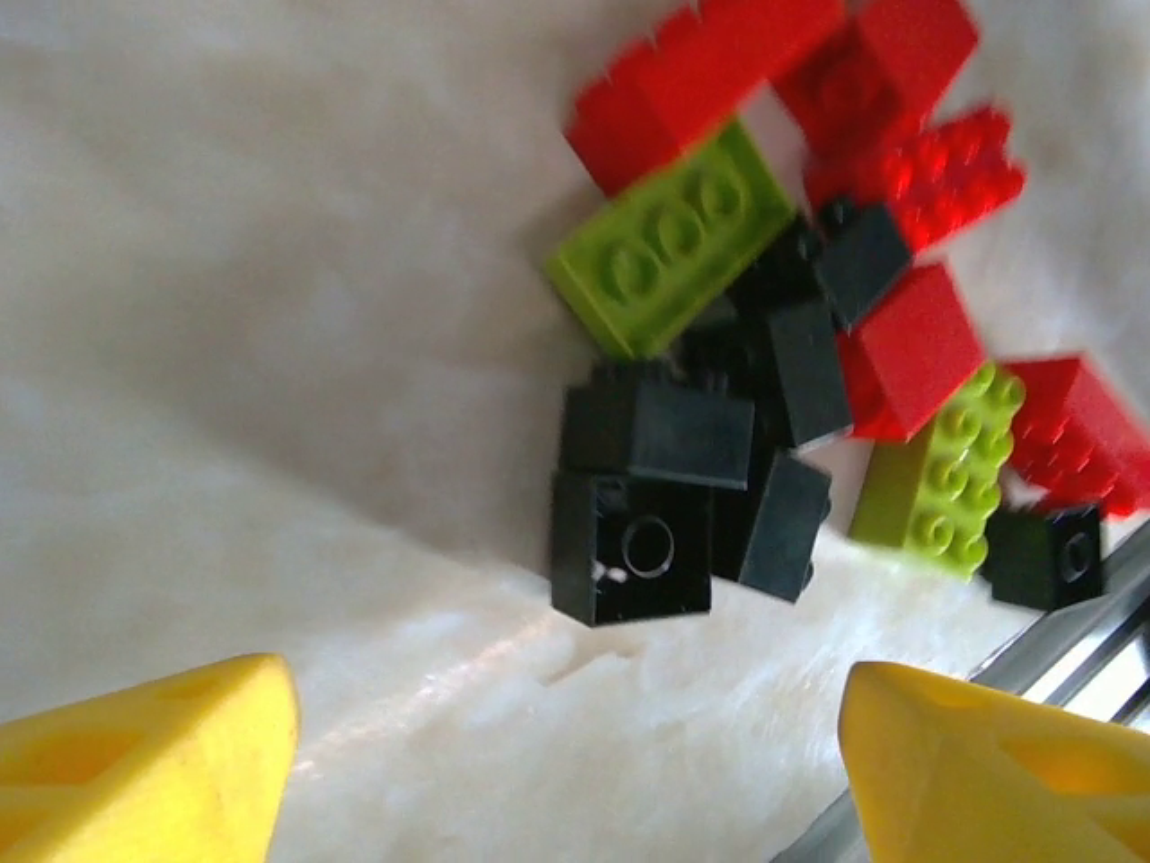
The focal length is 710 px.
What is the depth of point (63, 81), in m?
0.12
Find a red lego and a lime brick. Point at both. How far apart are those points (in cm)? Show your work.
Red lego: at (947, 175), depth ≈ 19.4 cm
Lime brick: at (669, 243), depth ≈ 17.1 cm
Difference in the image plane ≈ 8.5 cm
Depth difference = 19.4 - 17.1 = 2.3 cm
Straight-line distance = sqrt(difference in the image plane^2 + depth difference^2) = sqrt(8.5^2 + 2.3^2) = 8.8 cm
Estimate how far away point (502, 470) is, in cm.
16.2
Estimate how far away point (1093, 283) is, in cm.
26.4
